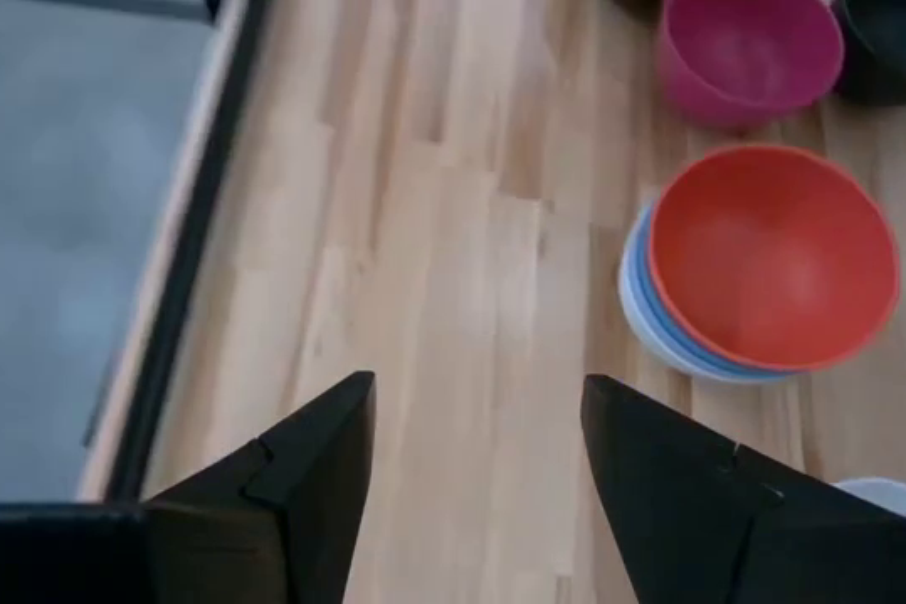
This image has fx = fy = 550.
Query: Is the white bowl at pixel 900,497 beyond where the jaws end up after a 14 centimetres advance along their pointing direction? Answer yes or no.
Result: Yes.
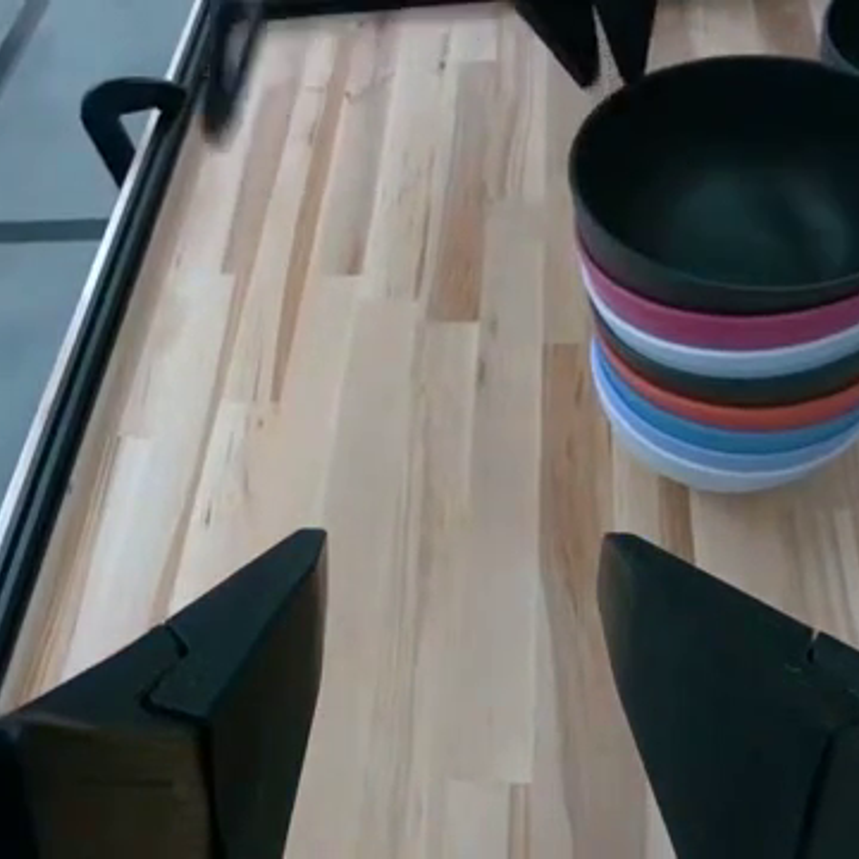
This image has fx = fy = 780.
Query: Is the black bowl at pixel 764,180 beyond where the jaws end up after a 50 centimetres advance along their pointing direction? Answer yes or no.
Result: No.
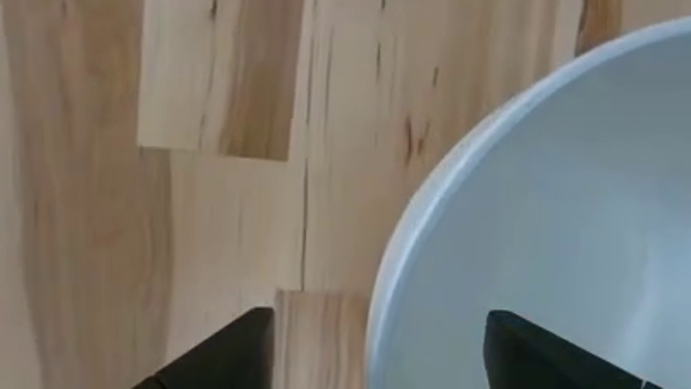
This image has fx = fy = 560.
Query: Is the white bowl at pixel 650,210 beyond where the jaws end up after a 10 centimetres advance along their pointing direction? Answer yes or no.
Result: No.
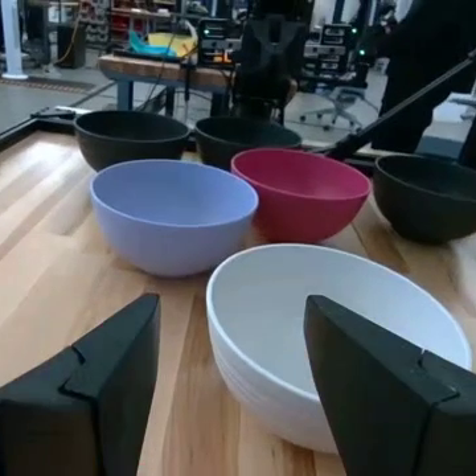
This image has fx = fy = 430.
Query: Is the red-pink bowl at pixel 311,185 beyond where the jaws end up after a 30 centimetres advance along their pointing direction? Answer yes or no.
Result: Yes.
